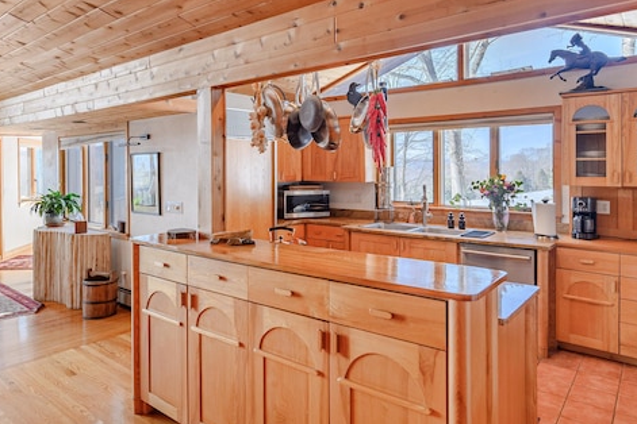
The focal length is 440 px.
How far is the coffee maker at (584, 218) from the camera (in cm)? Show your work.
Edge pixels: (584, 196), (584, 239)
Actual size: about 36.8 cm
Size in pixels = 239 - 196 = 43 px
Distance = focal length * actual size / size in pixels = 440 * 36.8 / 43 = 376.6 cm
